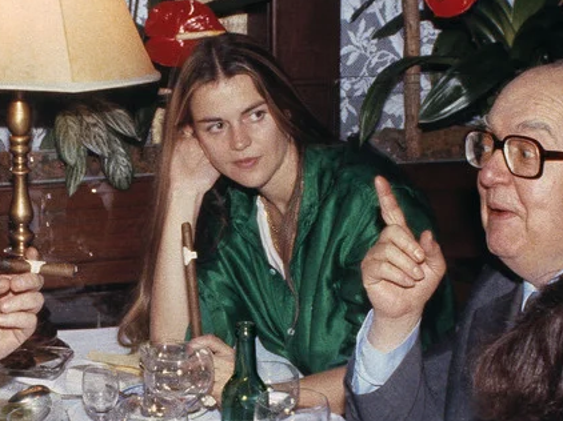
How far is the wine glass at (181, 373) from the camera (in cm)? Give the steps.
Edge pixels: (143, 378), (213, 378)
Real span ≈ 12.7 cm
Span in pixels = 213 − 143 = 70 px
Focal length ≈ 1140 px
Depth = focal length × real span ÷ span in pixels = 1140 × 12.7 ÷ 70 = 206.8 cm
